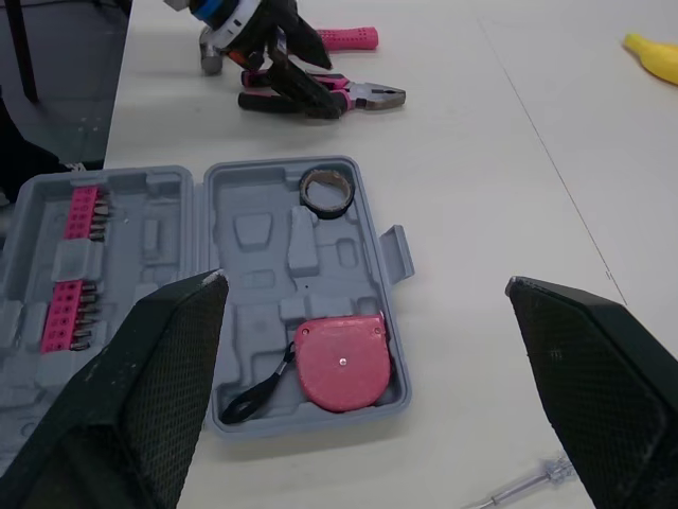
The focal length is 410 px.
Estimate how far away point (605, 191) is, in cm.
36.9
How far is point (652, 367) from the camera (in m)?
0.061
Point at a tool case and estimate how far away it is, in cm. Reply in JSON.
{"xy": [295, 270], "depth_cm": 28.3}
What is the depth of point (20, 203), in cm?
28.2
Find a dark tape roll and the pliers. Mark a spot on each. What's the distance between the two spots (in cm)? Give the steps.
Dark tape roll: pixel (319, 175), depth ≈ 32.4 cm
Pliers: pixel (350, 94), depth ≈ 36.9 cm
Offset in the image plane ≈ 8.5 cm
Depth offset = 36.9 − 32.4 = 4.5 cm
Straight-line distance = √(offset in the image plane² + depth offset²) = √(8.5² + 4.5²) = 9.6 cm
